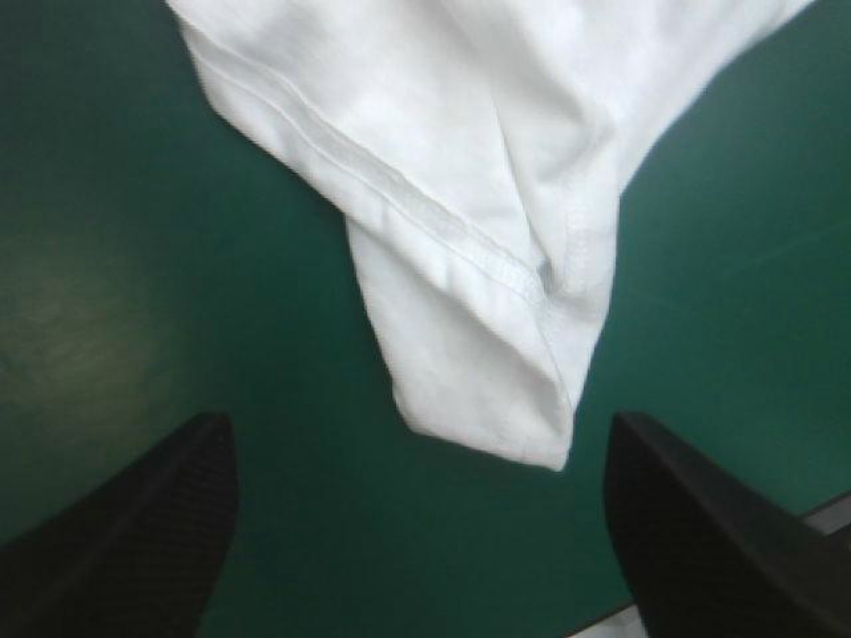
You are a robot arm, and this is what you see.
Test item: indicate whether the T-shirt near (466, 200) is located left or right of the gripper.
right
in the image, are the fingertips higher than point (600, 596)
yes
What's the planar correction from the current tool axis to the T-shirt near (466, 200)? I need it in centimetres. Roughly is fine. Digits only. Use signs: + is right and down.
[1, -3]
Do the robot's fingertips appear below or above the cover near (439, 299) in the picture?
below
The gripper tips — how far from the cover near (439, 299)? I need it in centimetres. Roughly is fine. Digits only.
7
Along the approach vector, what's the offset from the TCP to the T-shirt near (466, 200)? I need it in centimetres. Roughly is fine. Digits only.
8
